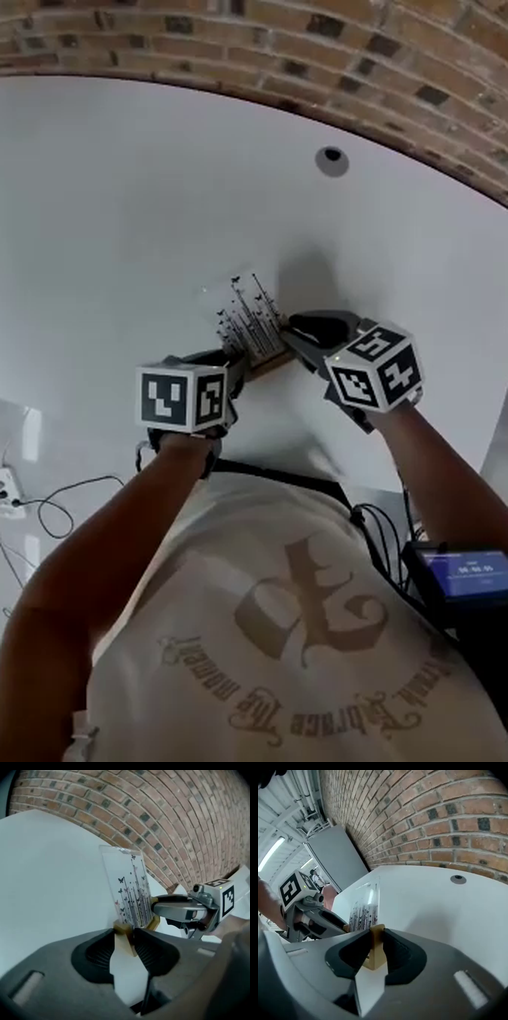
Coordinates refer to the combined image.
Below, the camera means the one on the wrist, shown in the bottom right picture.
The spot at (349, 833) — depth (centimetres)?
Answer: Approximately 85.6 cm.
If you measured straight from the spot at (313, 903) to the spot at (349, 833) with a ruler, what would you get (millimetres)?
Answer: roughly 1252 mm
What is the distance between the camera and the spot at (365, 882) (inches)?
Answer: Roughly 22.4 in.
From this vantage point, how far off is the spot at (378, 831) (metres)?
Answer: Maybe 0.461 m.
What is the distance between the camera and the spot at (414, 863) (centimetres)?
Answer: That's 43.1 cm.
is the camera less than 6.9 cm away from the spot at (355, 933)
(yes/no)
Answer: no
